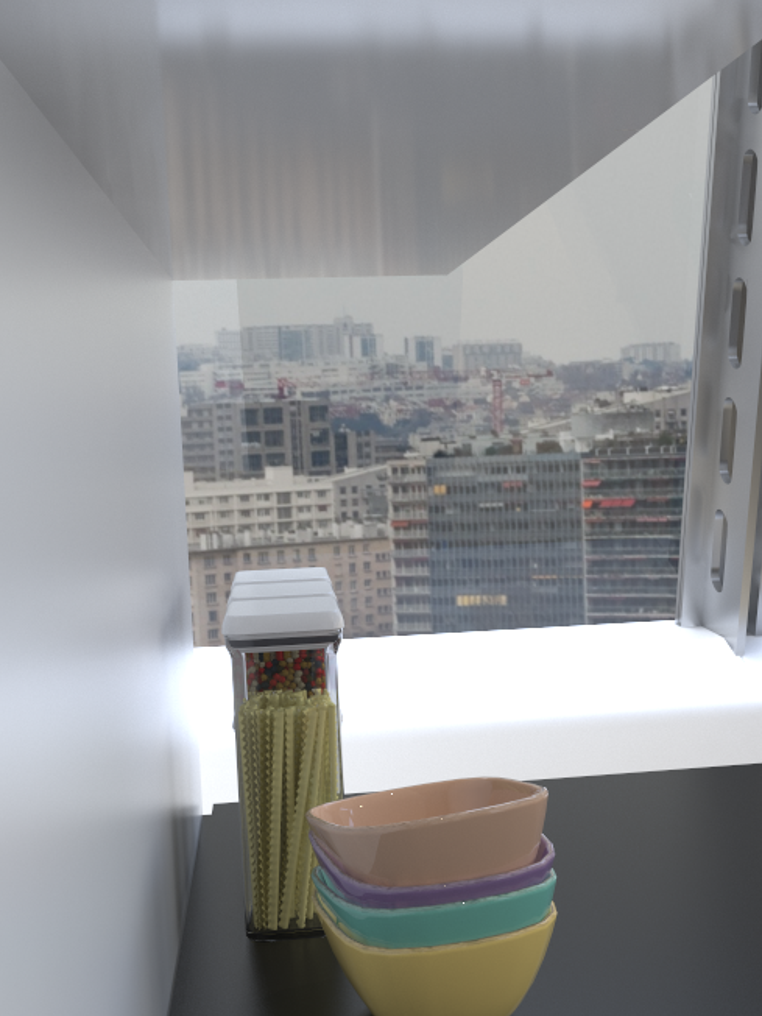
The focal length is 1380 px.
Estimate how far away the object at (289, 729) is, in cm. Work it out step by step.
Edge pixels: (280, 569), (299, 935)
Physical size ≈ 39.0 cm
Apparent size = √((299 − 280)² + (935 − 569)²) = 366 px
Depth = focal length × physical size / apparent size = 1380 × 39.0 / 366 = 147.0 cm
